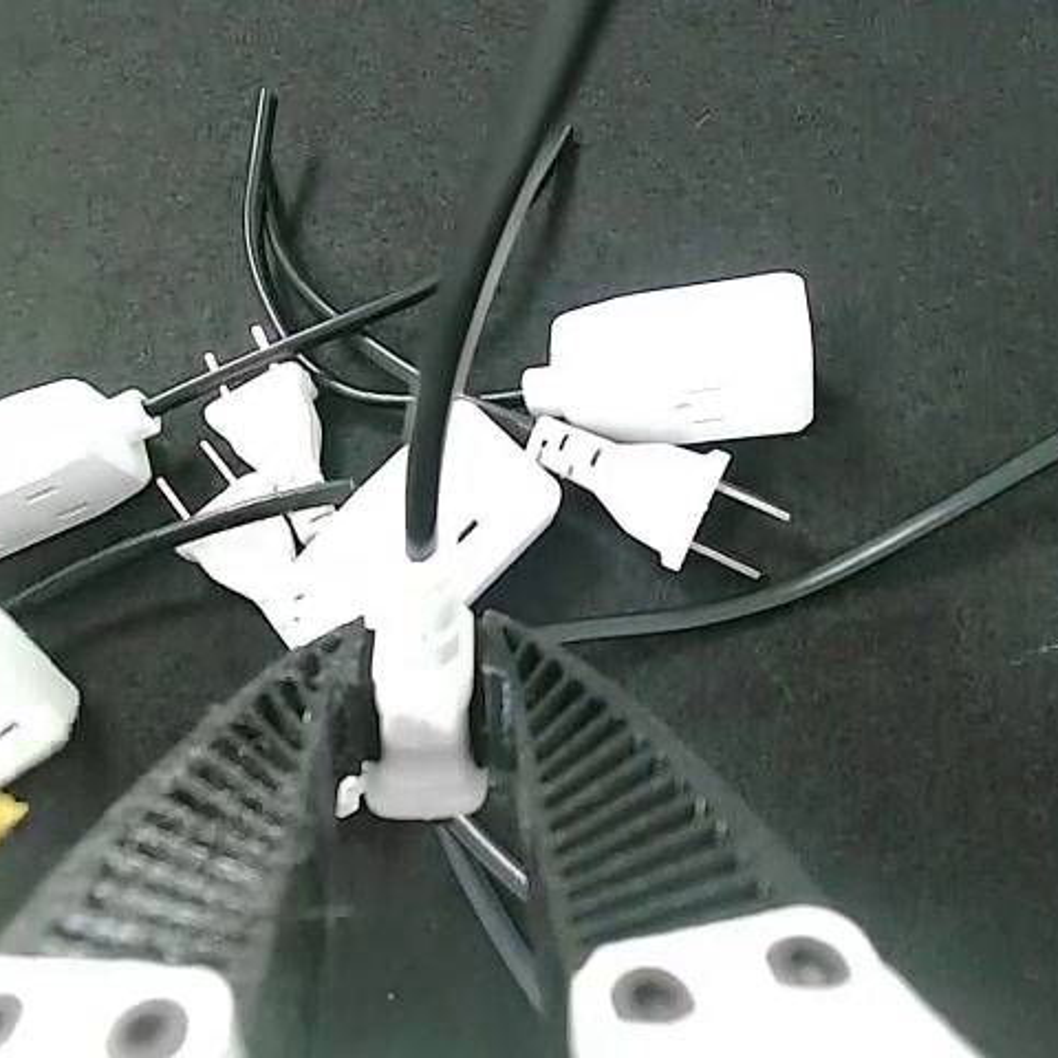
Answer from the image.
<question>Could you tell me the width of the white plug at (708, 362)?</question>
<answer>Around 2.9 centimetres, I'd say.</answer>
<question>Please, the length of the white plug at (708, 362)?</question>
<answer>I'd say 5.4 centimetres.</answer>
